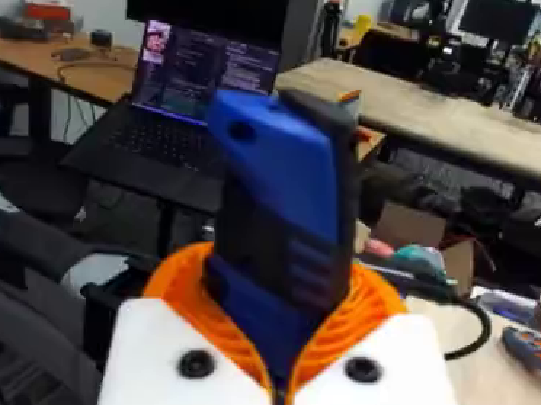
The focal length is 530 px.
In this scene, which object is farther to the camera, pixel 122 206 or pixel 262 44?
pixel 122 206

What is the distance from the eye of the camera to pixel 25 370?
5.491 feet

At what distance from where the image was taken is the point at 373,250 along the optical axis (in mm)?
1081

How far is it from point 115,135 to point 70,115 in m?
1.63

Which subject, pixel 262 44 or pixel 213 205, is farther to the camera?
pixel 262 44

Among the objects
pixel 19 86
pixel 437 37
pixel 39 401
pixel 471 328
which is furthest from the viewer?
pixel 437 37

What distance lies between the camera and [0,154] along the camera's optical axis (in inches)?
57.09

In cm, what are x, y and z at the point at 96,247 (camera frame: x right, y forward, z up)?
(-14.0, 42.6, -3.6)

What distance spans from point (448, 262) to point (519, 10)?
362.2 cm

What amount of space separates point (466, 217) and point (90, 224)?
1.67m

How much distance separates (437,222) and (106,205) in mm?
1726

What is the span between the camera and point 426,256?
3.378 ft

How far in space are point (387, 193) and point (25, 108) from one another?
64.95 inches

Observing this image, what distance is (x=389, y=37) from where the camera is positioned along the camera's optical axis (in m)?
3.43

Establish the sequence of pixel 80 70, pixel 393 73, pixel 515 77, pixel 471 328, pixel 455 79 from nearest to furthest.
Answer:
1. pixel 471 328
2. pixel 80 70
3. pixel 455 79
4. pixel 393 73
5. pixel 515 77

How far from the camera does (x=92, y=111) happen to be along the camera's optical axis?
2588mm

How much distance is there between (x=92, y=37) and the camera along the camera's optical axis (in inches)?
79.58

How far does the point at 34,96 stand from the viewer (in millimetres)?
2111

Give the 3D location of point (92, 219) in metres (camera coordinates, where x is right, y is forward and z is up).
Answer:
(-0.793, 2.361, -0.078)

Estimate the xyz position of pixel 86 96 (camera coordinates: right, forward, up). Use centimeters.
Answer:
(-54.1, 156.8, 31.2)

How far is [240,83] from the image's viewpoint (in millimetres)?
1084

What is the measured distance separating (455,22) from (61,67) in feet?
11.07
